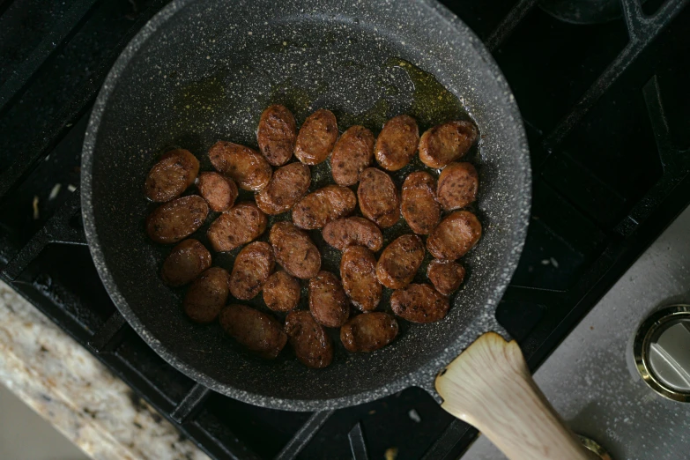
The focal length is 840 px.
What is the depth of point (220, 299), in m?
0.527
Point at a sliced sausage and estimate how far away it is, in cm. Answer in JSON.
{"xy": [360, 278], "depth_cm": 52.9}
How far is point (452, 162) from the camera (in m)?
0.528
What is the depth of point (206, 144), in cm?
53.9
